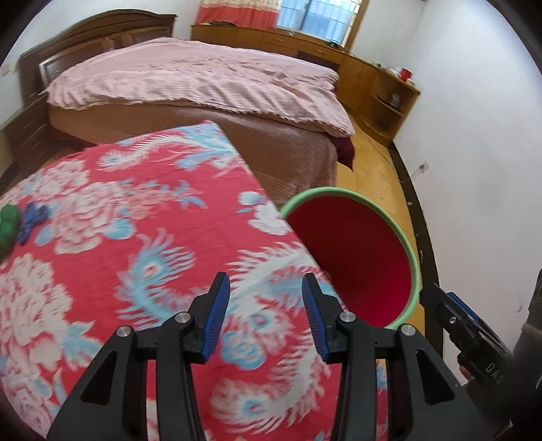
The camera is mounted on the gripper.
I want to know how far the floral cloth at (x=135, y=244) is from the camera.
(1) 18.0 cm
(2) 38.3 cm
(1)
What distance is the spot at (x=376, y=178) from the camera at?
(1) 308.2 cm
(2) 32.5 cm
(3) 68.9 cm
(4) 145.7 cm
(4)
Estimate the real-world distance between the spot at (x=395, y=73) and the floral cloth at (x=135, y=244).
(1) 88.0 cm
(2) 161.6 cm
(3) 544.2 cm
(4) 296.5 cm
(4)
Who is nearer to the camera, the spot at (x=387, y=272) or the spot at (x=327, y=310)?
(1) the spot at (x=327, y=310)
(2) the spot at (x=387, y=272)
(1)
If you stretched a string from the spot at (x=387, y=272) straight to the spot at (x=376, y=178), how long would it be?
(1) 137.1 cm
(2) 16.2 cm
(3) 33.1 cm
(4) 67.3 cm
(1)
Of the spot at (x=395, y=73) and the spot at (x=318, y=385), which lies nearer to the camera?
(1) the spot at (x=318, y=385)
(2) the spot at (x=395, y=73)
(1)
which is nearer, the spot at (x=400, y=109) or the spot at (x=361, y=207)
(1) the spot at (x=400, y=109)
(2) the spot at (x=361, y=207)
(2)
